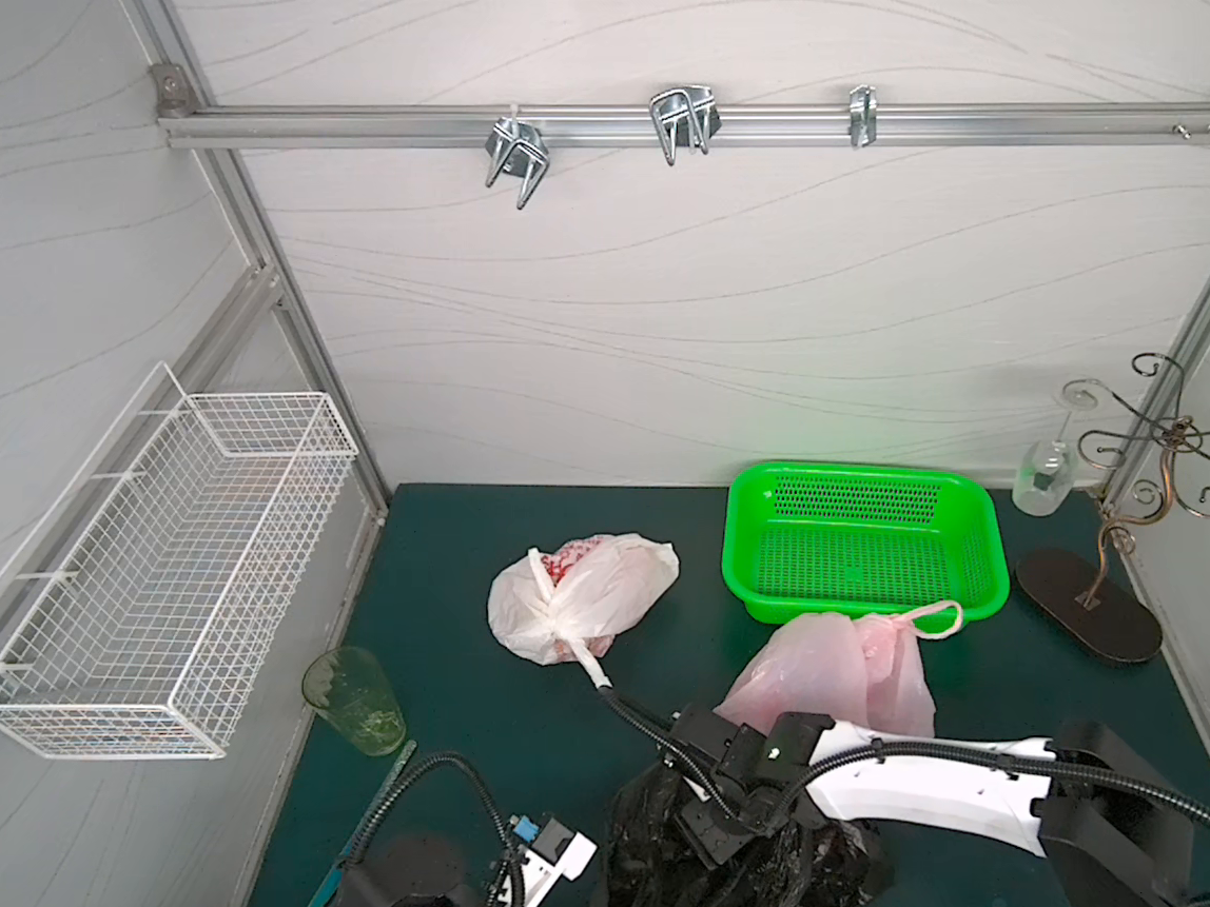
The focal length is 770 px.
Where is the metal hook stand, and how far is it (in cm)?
(1054, 586), 109.7 cm
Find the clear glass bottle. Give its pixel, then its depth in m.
(1047, 476), 0.983 m
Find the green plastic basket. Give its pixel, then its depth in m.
(801, 537), 1.181 m
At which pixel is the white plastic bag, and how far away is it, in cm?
(564, 604), 95.1 cm
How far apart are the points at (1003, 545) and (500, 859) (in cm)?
76.8
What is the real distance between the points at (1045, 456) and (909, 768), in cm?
56.1
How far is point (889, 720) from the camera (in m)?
0.87
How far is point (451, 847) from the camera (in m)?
0.54
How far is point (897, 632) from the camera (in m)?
0.94
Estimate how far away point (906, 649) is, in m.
0.92
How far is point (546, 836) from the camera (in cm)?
59.5
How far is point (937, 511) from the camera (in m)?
1.16
